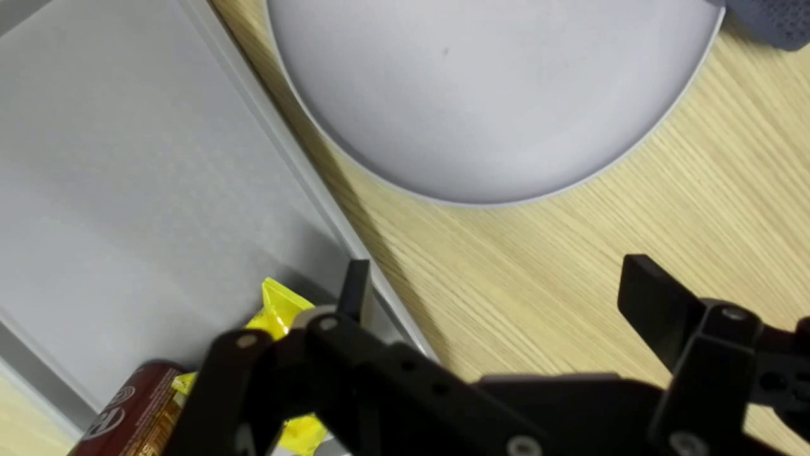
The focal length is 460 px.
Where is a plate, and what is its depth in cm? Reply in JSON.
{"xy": [485, 99], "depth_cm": 29.7}
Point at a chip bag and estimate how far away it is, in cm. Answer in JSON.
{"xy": [285, 304], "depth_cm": 30.1}
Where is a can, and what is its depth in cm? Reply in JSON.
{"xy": [130, 428], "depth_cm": 31.0}
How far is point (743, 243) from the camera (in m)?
0.340
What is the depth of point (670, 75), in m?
0.287
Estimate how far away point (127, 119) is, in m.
0.301
